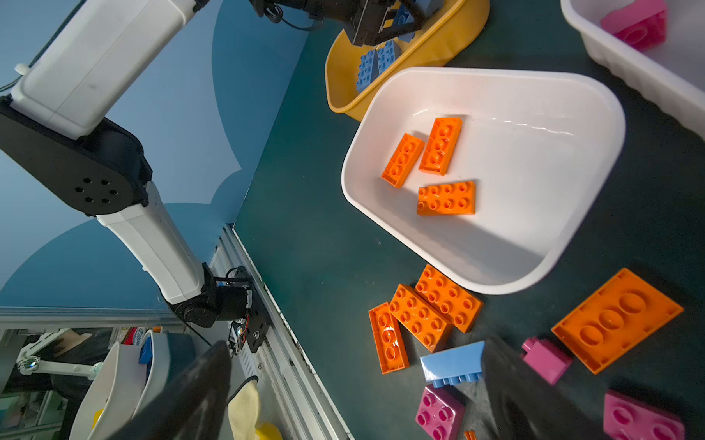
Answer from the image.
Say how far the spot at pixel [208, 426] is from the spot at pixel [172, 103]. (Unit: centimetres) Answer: approx 72.7 cm
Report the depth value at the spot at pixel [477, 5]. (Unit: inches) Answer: Somewhere near 11.0 in.
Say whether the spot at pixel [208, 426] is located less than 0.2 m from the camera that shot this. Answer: yes
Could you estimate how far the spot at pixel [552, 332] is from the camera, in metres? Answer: Approximately 0.213 m.
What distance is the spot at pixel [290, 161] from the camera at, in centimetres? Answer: It's roughly 59.8 cm from the lens.
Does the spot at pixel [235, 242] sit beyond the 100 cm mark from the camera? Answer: no
